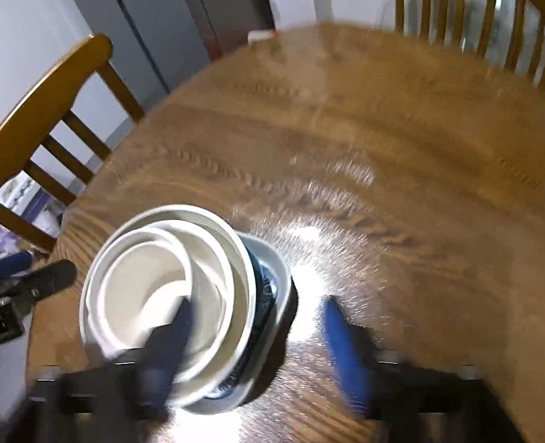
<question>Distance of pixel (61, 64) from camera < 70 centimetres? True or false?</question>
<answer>True</answer>
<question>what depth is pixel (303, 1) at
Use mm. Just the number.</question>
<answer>964</answer>
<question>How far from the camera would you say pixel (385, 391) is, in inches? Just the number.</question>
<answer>2.5</answer>
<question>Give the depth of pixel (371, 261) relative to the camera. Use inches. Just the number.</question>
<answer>8.7</answer>
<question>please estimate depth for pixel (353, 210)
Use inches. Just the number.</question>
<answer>9.7</answer>
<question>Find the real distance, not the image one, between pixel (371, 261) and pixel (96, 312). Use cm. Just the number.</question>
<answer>21.1</answer>
